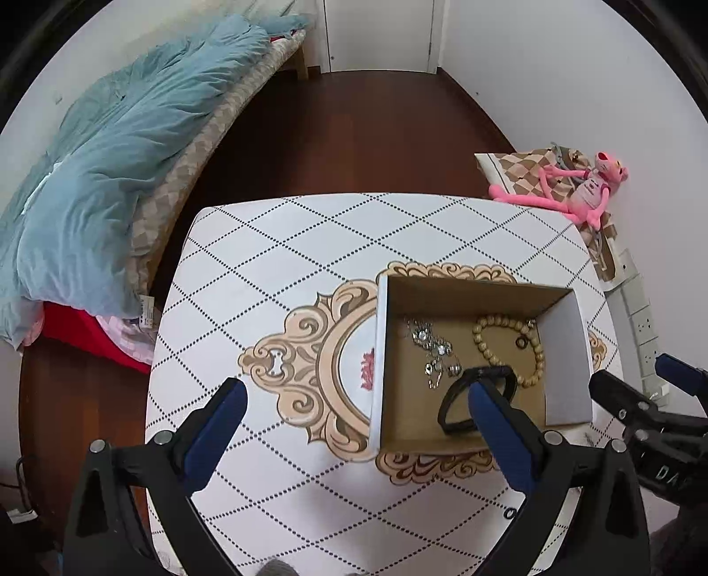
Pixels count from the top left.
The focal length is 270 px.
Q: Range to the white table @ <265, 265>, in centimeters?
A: 28.4 centimeters.
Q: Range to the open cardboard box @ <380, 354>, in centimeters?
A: 16.9 centimeters.
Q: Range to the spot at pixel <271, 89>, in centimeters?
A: 149.0 centimeters.
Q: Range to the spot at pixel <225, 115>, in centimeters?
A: 52.9 centimeters.
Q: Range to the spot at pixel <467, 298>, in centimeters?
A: 21.5 centimeters.
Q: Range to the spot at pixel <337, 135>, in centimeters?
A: 113.0 centimeters.
